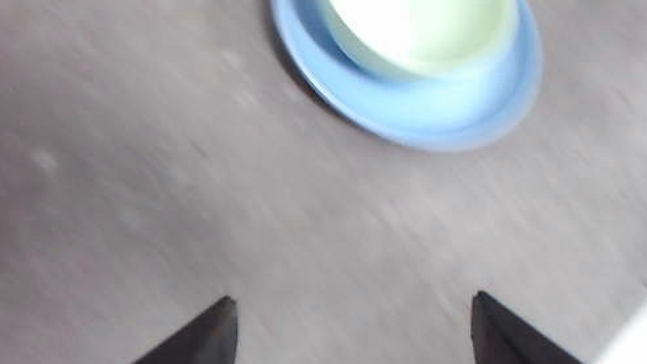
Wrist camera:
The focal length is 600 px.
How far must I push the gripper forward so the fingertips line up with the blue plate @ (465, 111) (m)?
0.314 meters along the approach axis.
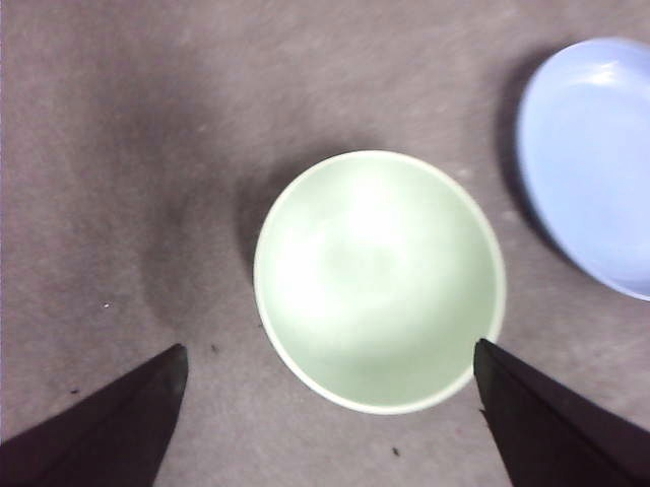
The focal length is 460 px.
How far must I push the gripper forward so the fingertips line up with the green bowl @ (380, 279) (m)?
0.165 meters along the approach axis.
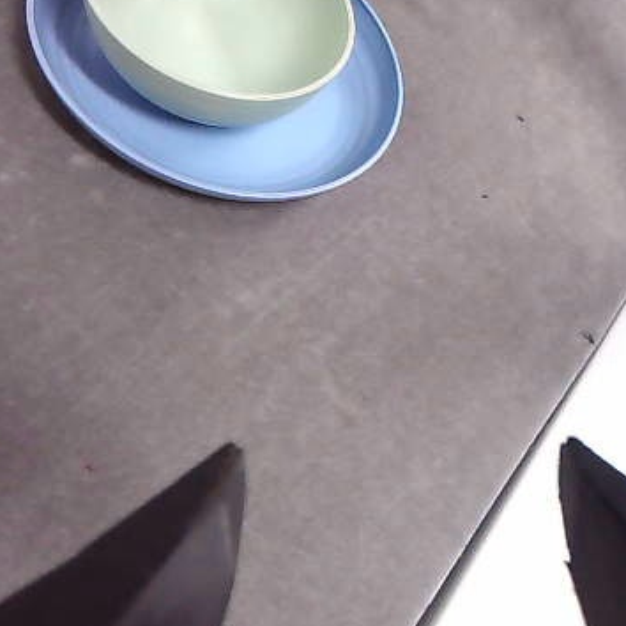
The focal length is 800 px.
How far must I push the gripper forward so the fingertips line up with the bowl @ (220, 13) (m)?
0.387 meters along the approach axis.
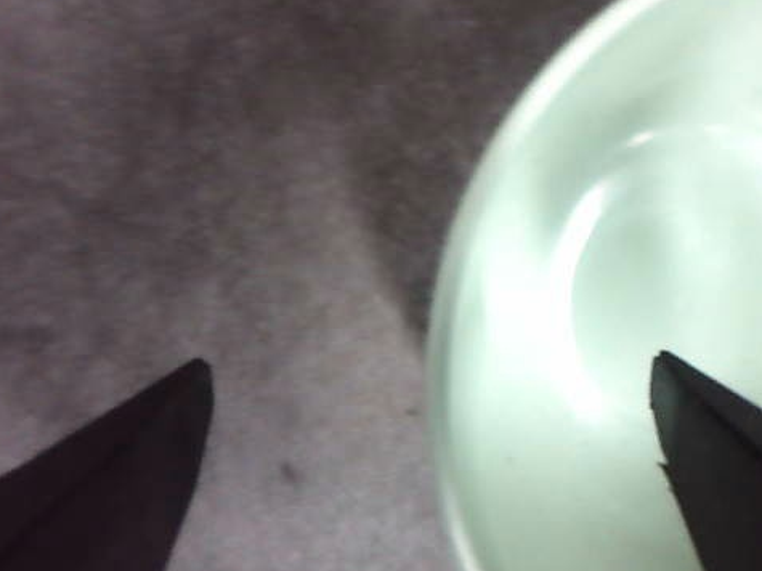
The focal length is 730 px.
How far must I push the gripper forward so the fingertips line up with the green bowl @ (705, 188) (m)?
0.048 meters along the approach axis.
